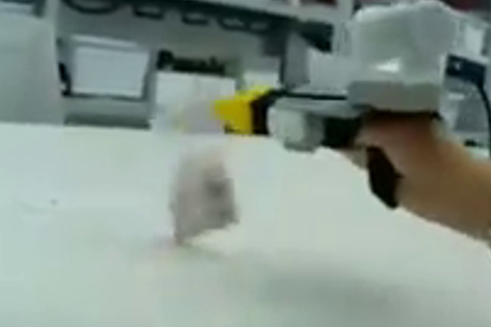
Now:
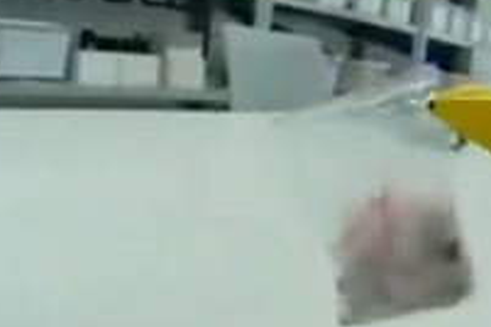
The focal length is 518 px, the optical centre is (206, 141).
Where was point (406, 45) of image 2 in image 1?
[479, 76]
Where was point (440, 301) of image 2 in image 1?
moved
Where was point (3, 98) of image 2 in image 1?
[81, 116]
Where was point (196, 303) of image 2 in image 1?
out of view
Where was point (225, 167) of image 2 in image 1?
[315, 195]
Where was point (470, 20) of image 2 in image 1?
out of view
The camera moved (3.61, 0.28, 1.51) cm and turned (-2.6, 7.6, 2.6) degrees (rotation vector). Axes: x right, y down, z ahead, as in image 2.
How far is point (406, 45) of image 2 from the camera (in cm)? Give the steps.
In image 1: (479, 76)
Lens distortion: too large to triangulate
Depth ≈ 416.1 cm
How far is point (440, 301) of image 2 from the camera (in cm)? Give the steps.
In image 1: it moved, so can't triangulate
Depth ≈ 21.4 cm
